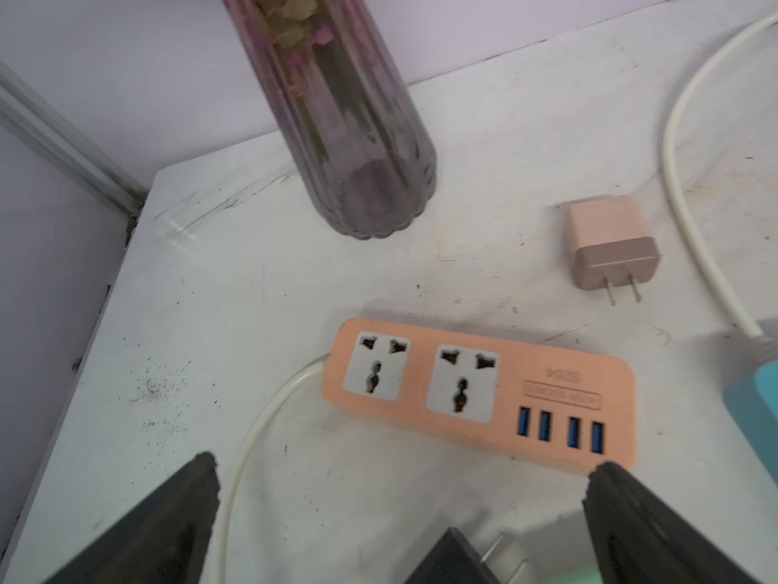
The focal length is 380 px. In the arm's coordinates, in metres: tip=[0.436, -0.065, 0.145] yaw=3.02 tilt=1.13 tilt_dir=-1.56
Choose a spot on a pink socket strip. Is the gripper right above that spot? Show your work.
Pink socket strip: at (479, 397)
Going straight down, the gripper lands at: (479, 527)
Offset right in the image ≈ 0.010 m
Offset up in the image ≈ 0.049 m
Image right, in the arm's axes = (cos(yaw), sin(yaw)) = (cos(3.02), sin(3.02)) = (-0.993, 0.121)
Image up, in the arm's axes = (-sin(yaw), cos(yaw)) = (-0.121, -0.993)
Move = offset right · image right + offset up · image up = 0.010 · (-0.993, 0.121) + 0.049 · (-0.121, -0.993) = (-0.016, -0.047) m
New position = tip + move = (0.436, -0.065) + (-0.016, -0.047) = (0.420, -0.112) m
Length of the move = √((-0.016)² + (-0.047)²) = 0.050 m
Lined up (within 0.02 m)? 0.050 ≥ 0.02, so no
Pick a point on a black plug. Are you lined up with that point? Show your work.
Black plug: at (452, 576)
Going straight down, the gripper lands at: (479, 527)
Offset right in the image ≈ -0.010 m
Offset up in the image ≈ -0.018 m
Image right, in the arm's axes = (cos(yaw), sin(yaw)) = (cos(3.02), sin(3.02)) = (-0.993, 0.121)
Image up, in the arm's axes = (-sin(yaw), cos(yaw)) = (-0.121, -0.993)
Move = offset right · image right + offset up · image up = -0.010 · (-0.993, 0.121) + (-0.018) · (-0.121, -0.993) = (0.012, 0.017) m
New position = tip + move = (0.436, -0.065) + (0.012, 0.017) = (0.448, -0.048) m
Length of the move = √(0.012² + 0.017²) = 0.021 m
Lined up (within 0.02 m)? 0.021 ≥ 0.02, so no
